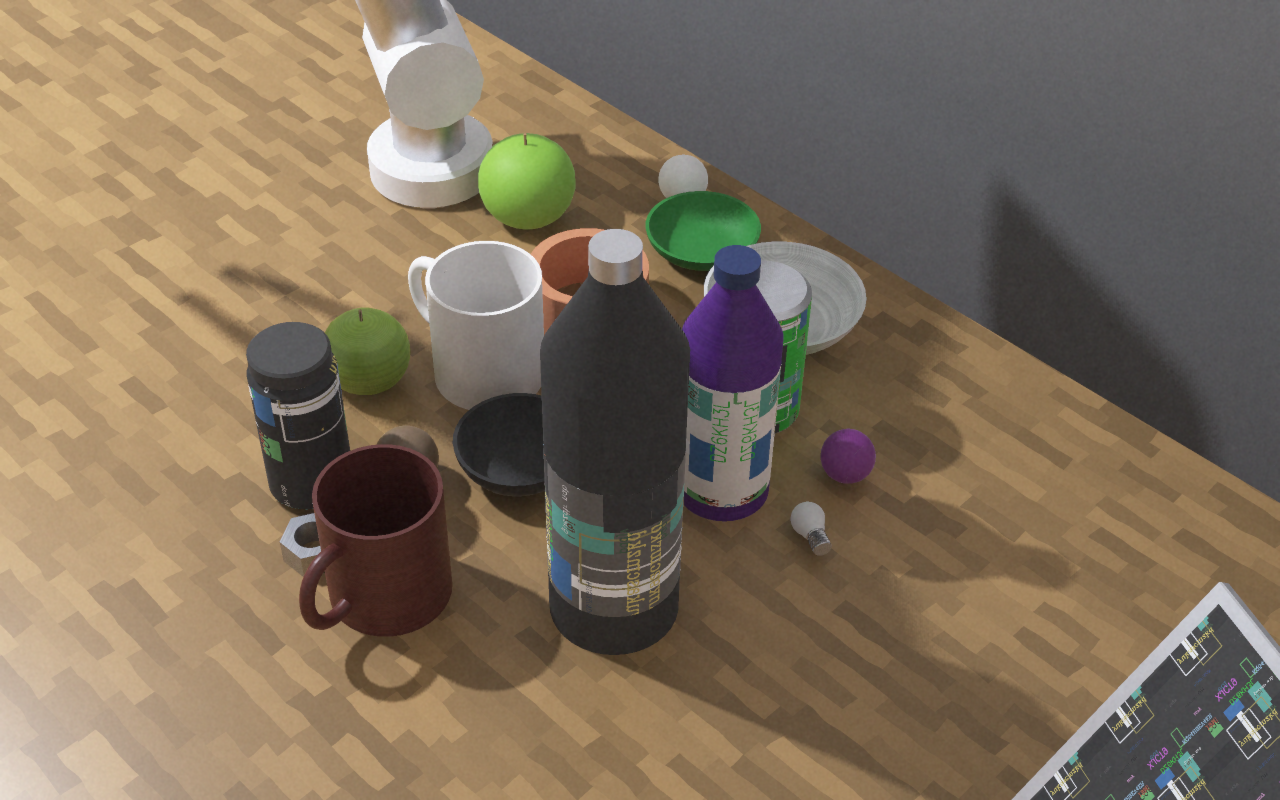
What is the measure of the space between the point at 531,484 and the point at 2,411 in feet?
1.370

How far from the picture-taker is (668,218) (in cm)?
144.3

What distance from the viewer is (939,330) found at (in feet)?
4.473

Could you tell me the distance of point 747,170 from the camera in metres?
1.823

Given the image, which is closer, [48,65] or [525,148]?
[525,148]

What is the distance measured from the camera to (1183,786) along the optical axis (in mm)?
928

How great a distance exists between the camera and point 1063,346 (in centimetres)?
161.1

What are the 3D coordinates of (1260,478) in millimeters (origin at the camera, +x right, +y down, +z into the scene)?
(552, 70, 1515)

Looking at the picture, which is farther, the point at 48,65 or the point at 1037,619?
the point at 48,65

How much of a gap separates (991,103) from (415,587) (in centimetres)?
73.2

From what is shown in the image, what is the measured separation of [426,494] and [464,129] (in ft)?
1.443

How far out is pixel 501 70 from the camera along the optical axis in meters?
1.623

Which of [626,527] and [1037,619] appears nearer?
[626,527]

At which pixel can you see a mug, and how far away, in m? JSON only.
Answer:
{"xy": [383, 566], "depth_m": 1.086}

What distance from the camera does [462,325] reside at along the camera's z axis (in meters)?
1.231

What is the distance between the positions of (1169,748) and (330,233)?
81.9cm

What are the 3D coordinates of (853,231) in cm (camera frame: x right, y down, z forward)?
(21.9, -17.3, 174.7)

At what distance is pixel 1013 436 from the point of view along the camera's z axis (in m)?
1.279

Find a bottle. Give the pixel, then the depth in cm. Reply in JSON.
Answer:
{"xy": [614, 454], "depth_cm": 99.4}
